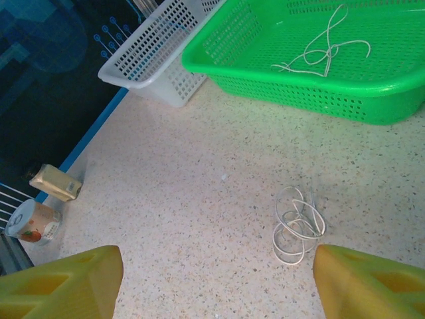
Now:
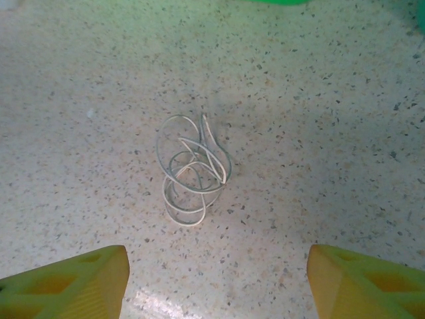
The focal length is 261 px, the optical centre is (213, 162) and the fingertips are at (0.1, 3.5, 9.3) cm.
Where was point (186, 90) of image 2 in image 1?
[296, 171]
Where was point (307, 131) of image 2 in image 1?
[388, 211]
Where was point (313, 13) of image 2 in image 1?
[396, 132]
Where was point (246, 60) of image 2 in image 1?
[343, 157]
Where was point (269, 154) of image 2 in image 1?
[356, 223]
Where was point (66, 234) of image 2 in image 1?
[193, 255]
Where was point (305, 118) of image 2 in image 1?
[387, 202]
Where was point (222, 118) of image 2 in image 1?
[321, 193]
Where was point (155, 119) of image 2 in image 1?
[271, 187]
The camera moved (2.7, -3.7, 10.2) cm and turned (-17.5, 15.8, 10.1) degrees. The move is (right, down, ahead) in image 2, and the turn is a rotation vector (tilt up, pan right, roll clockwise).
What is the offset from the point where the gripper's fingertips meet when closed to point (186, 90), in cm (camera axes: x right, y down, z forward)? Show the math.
Same point in image 1: (296, 171)
Lens distortion: small
Corrected for the turn = (296, 171) rotated by (17.5, -15.8, -10.1) degrees = (216, 82)
Parallax in x = 216 - 186 = 30 px
Pixels from centre = 216 - 213 = 3 px
Depth = (focal length * move right - pixels from centre * move ahead) / parallax = (261 * 2.7 - 3 * 10.2) / 30 = (704.7 - 30.6) / 30 = 674.1 / 30 = 22.5 cm
Right of the camera = (x - centre x) * depth / focal length = (186 - 213) * 22.5 / 261 = -2.3 cm
Down from the camera = (y - centre y) * depth / focal length = (90 - 162) * 22.5 / 261 = -6.2 cm
From the fingertips = (right, down, depth) - fingertips = (-2.3, -6.2, 22.5) - (0.1, 3.5, 9.3) = (-2.4, -9.7, 13.2) cm
Would closing now pinch that exact spot? no
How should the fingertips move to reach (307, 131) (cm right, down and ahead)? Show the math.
Same point in image 1: (388, 211)
Lens distortion: small
Corrected for the turn = (388, 211) rotated by (17.5, -15.8, -10.1) degrees = (297, 108)
Parallax in y = 108 - 131 = -23 px
Pixels from centre = 108 - 162 = -54 px
Depth = (focal length * move down - pixels from centre * move ahead) / parallax = (261 * (-3.7) - (-54) * 10.2) / (-23) = (-965.7 - (-550.8)) / (-23) = -414.9 / (-23) = 18.0 cm
Right of the camera = (x - centre x) * depth / focal length = (307 - 213) * 18.0 / 261 = 6.5 cm
Down from the camera = (y - centre y) * depth / focal length = (131 - 162) * 18.0 / 261 = -2.1 cm
From the fingertips = (right, down, depth) - fingertips = (6.5, -2.1, 18.0) - (0.1, 3.5, 9.3) = (6.4, -5.6, 8.7) cm
Would closing now pinch that exact spot? no
